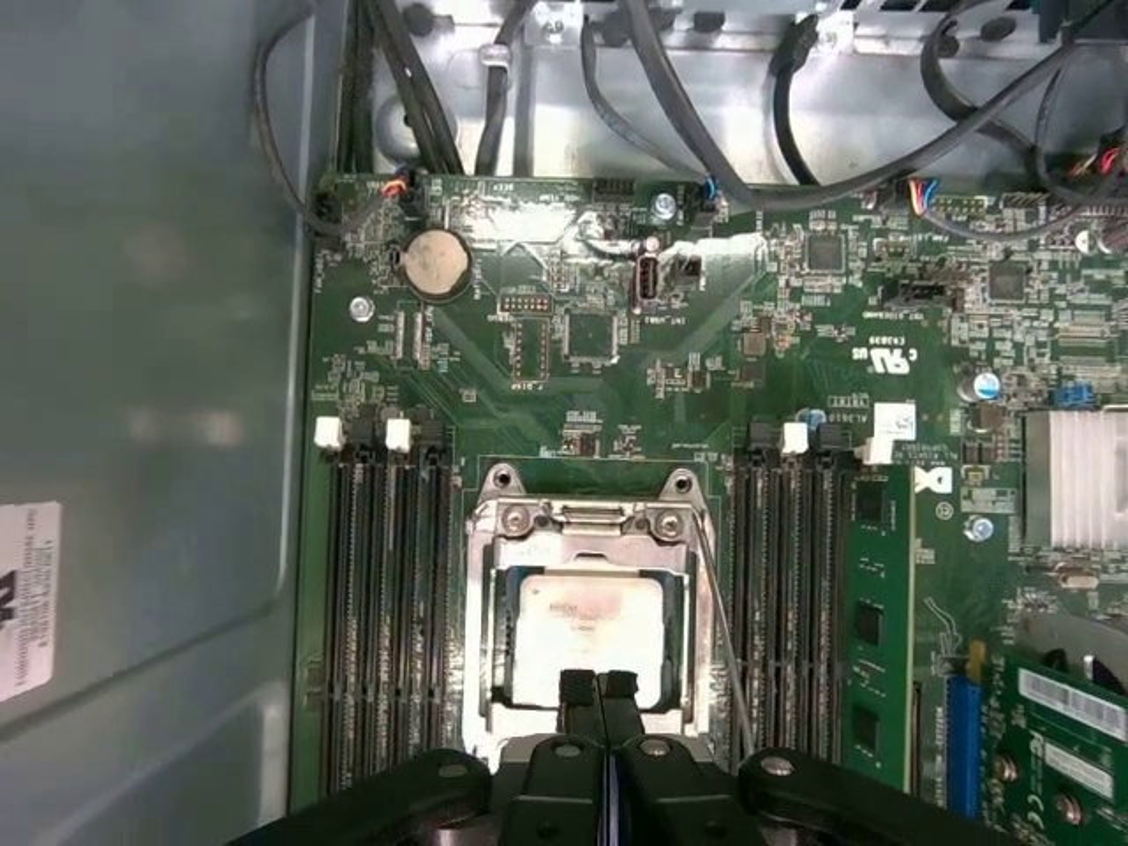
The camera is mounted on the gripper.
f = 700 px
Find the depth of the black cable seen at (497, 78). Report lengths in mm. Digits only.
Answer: 238
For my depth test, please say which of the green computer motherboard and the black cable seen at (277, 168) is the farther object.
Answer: green computer motherboard
